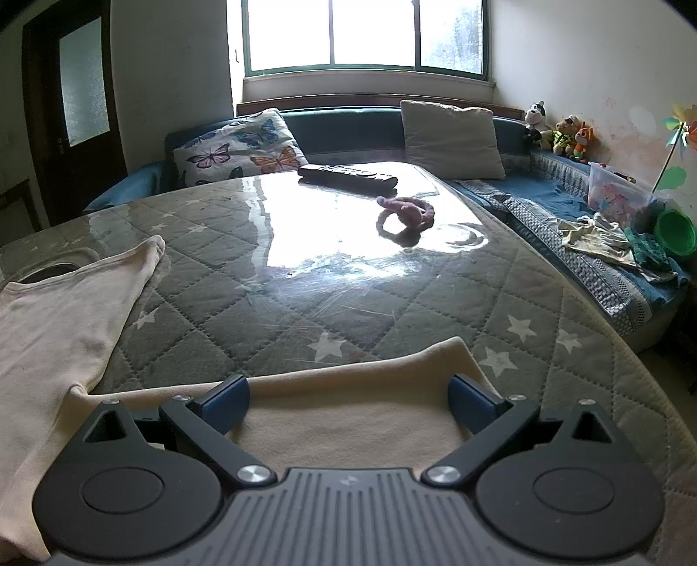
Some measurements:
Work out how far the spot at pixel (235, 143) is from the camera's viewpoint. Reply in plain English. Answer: I'd estimate 4.6 ft.
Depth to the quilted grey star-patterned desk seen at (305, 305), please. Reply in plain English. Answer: It's 0.8 ft away.
